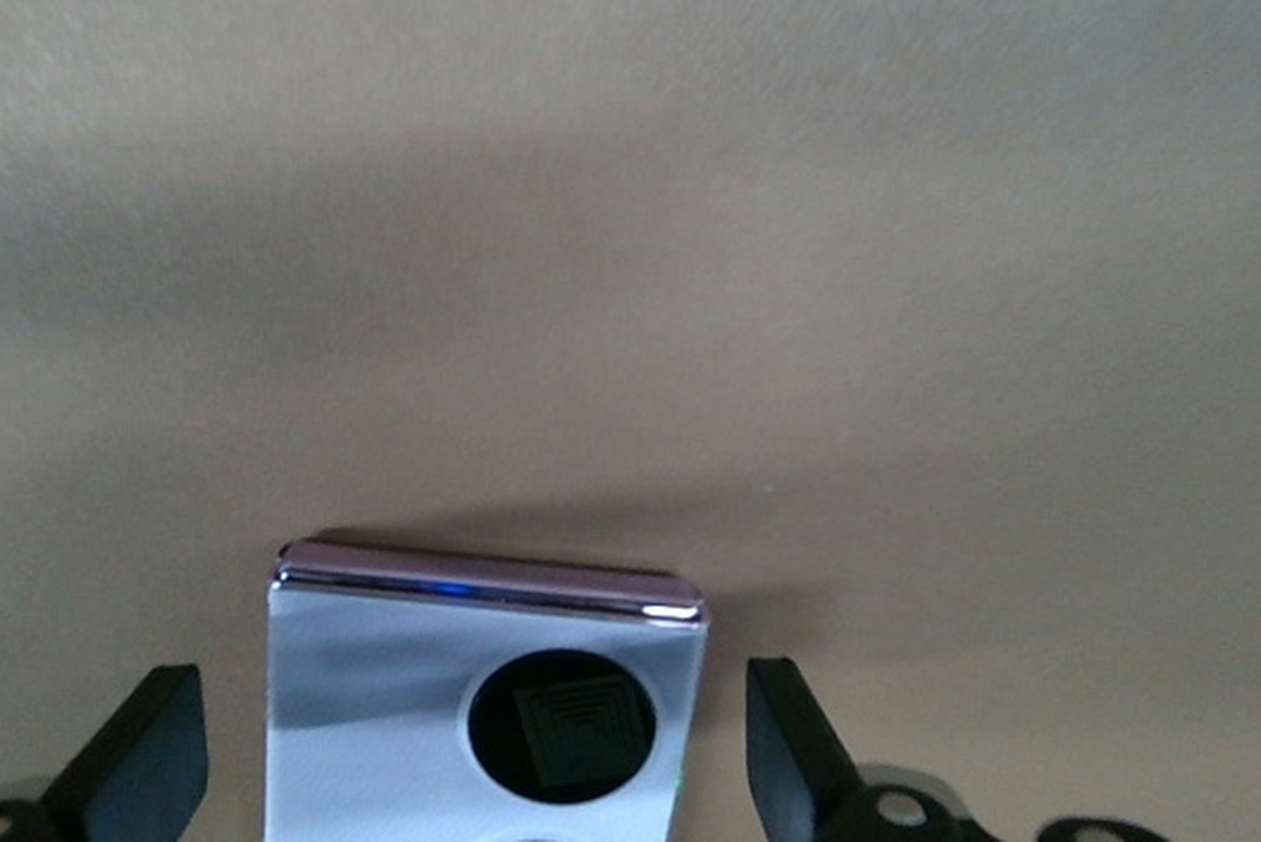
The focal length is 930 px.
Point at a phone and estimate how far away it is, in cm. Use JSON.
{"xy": [480, 714], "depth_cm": 15.2}
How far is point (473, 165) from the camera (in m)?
0.14
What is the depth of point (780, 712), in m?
0.13
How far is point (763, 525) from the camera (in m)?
0.16
